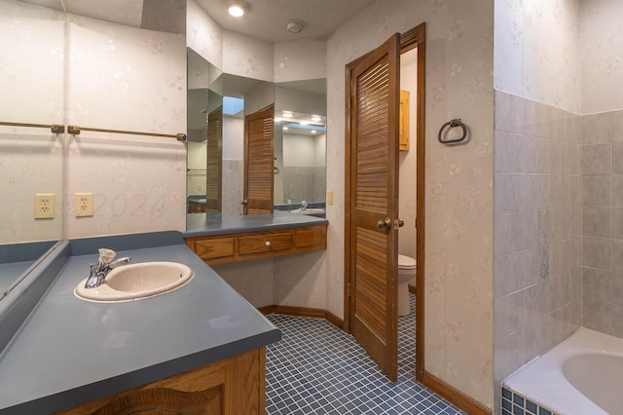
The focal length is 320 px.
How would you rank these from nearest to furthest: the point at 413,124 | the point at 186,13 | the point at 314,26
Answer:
the point at 186,13 → the point at 314,26 → the point at 413,124

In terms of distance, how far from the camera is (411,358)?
2.09m

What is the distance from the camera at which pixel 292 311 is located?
278cm

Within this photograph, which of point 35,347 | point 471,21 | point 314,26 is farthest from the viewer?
point 314,26

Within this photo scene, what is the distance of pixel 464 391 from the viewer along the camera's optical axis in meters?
1.59

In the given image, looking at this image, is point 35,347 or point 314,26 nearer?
point 35,347

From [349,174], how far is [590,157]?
4.99 feet

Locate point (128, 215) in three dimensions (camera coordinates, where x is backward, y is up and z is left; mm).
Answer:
(-1731, -45, 994)

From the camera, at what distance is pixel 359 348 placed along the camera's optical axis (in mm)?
2215

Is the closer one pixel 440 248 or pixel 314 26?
pixel 440 248

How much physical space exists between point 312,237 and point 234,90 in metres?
1.38

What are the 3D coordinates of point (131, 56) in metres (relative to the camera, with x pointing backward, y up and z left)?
(-1.70, 0.80, 0.96)

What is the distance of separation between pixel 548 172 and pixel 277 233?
1702 mm

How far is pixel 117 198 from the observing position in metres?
1.70

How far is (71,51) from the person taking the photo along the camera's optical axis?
1.55 metres

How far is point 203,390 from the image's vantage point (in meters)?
0.72

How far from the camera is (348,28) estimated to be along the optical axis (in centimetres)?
235

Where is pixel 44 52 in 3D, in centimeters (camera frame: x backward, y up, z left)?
(-131, 64, 110)

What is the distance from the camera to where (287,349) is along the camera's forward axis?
2.22 meters

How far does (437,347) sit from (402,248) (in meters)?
1.75

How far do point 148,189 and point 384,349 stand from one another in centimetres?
164

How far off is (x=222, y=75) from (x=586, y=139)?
2.57 m

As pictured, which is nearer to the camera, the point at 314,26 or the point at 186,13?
the point at 186,13
